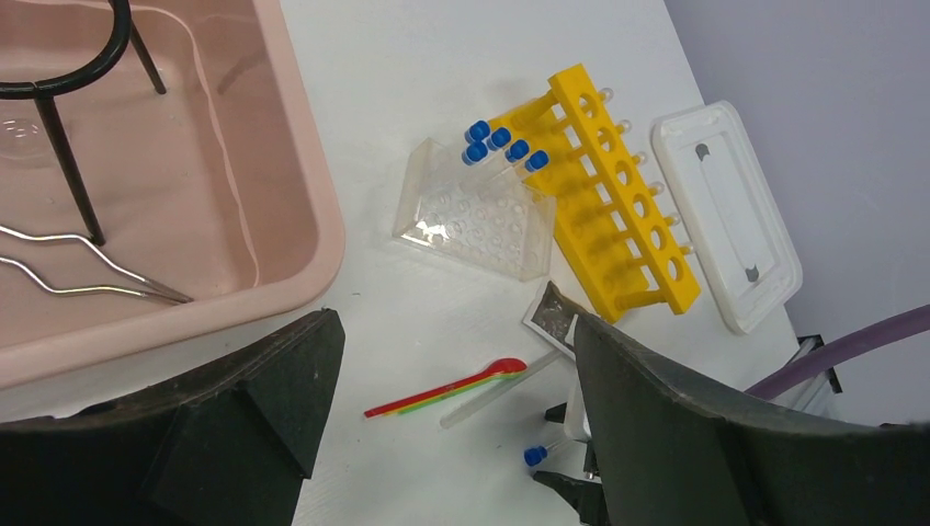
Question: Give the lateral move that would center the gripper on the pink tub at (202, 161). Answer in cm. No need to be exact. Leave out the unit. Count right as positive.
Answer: -17

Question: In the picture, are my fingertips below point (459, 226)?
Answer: Yes

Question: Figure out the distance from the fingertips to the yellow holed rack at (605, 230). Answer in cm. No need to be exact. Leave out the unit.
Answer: 37

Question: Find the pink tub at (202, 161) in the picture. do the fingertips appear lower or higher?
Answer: Lower

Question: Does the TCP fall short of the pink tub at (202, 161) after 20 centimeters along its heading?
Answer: No

